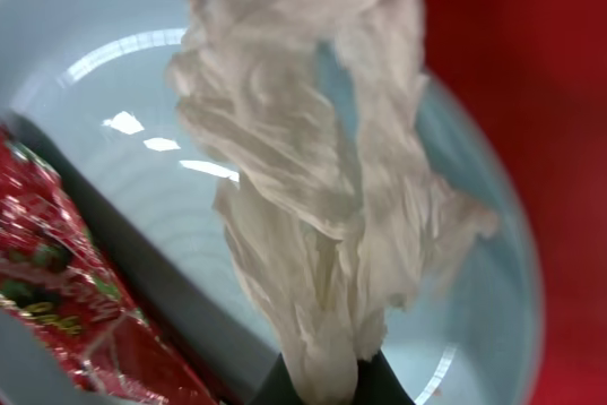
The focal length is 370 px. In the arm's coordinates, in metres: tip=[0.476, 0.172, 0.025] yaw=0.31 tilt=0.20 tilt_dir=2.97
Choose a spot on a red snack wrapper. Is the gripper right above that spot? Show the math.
Red snack wrapper: at (44, 275)
Where the gripper would land: (343, 287)
Error right in the image ≈ -0.099 m
Error up in the image ≈ 0.001 m
Image right, in the arm's axes = (cos(yaw), sin(yaw)) = (cos(0.31), sin(0.31)) = (0.952, 0.305)
Image up, in the arm's axes = (-sin(yaw), cos(yaw)) = (-0.305, 0.952)
Move = error right * image right + error up * image up = -0.099 * (0.952, 0.305) + 0.001 * (-0.305, 0.952) = (-0.095, -0.029) m
New position = tip + move = (0.476, 0.172) + (-0.095, -0.029) = (0.381, 0.143) m
Distance to move = sqrt((-0.095)^2 + (-0.029)^2) = 0.099 m
Lined up (within 0.02 m)? 0.099 >= 0.02, so no
